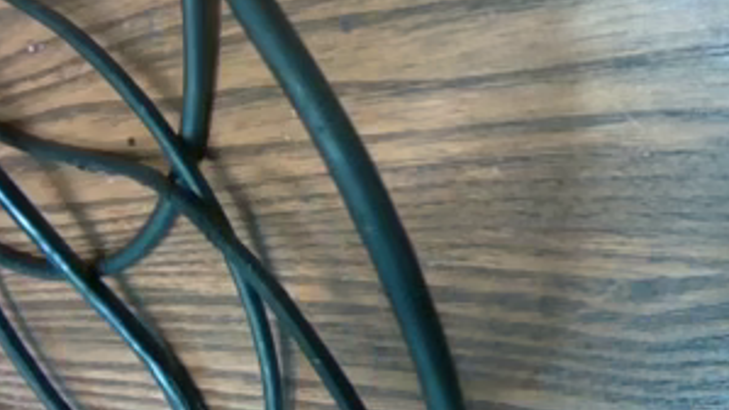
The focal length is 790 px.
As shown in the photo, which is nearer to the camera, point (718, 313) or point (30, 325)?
point (718, 313)

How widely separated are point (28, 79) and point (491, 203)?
0.107 meters

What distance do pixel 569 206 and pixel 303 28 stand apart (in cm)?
5.0

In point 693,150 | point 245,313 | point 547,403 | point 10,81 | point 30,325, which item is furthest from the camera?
point 30,325

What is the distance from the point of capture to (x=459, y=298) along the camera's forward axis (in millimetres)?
122

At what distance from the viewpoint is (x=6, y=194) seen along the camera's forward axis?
0.177 metres

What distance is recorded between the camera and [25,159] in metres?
0.180

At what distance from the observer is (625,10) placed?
93 mm

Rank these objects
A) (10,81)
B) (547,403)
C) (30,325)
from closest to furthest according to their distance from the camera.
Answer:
(547,403)
(10,81)
(30,325)

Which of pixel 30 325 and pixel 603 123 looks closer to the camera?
pixel 603 123

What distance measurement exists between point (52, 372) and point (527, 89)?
150 millimetres

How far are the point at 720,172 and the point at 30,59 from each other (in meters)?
0.136

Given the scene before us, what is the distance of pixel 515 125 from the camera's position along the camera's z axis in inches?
4.22

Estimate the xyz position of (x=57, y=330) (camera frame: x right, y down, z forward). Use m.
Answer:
(-0.072, 0.030, 0.196)

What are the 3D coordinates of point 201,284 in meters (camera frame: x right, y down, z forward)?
(-0.031, 0.015, 0.158)

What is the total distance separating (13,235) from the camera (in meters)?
0.193

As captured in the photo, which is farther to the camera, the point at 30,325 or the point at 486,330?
the point at 30,325

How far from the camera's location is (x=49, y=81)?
0.166m

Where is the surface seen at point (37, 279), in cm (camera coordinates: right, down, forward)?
(-7.5, 1.7, 19.3)

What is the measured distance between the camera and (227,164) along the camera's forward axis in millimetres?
143

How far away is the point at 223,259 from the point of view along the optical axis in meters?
0.152

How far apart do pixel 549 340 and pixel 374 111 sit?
43 millimetres

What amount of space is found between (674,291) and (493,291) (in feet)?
0.090
